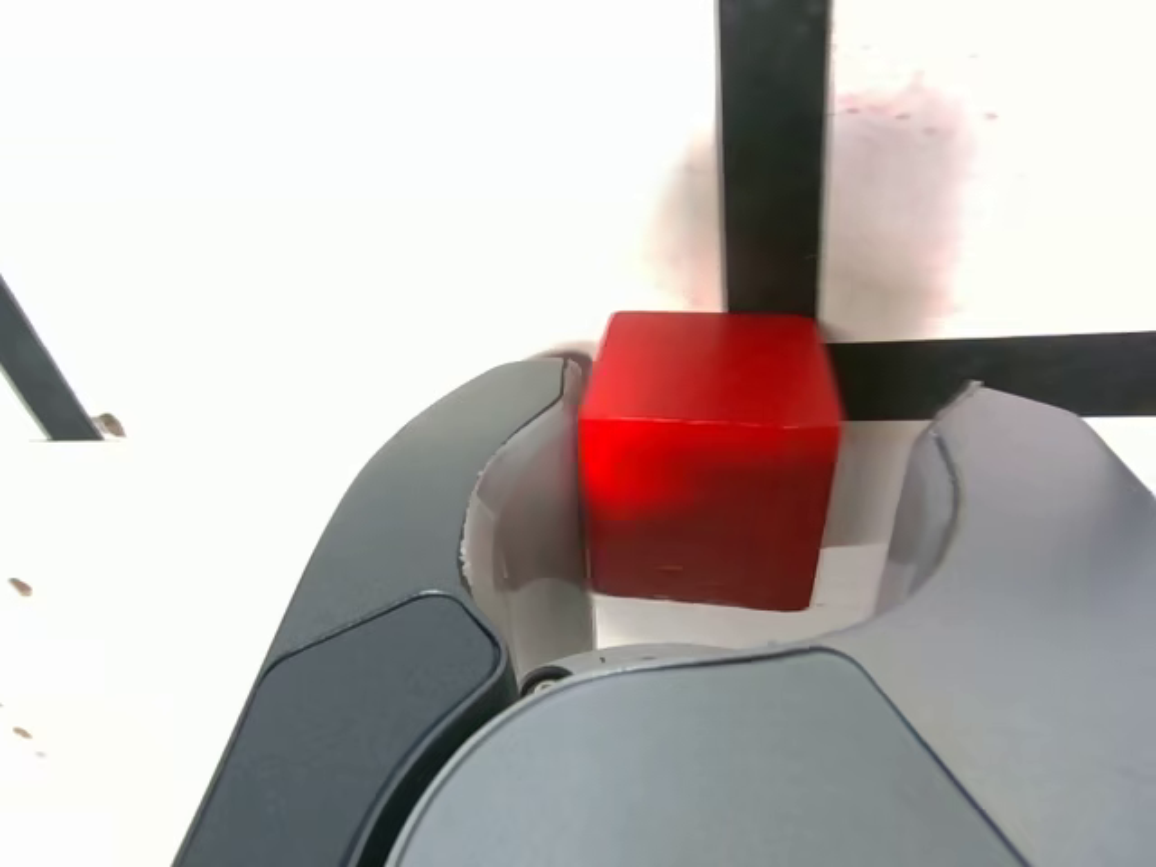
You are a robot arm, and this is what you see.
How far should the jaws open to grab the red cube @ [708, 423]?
3.8 centimetres

